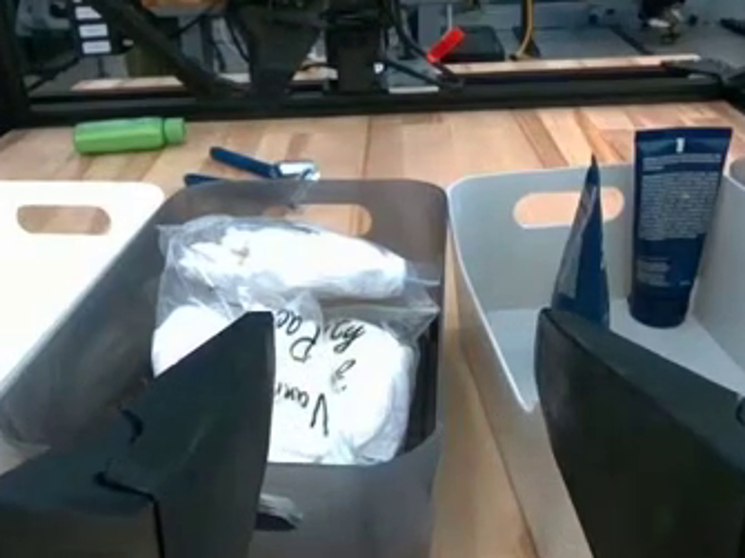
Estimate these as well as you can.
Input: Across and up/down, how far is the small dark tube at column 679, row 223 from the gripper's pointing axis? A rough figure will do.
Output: 15 cm right and 7 cm down
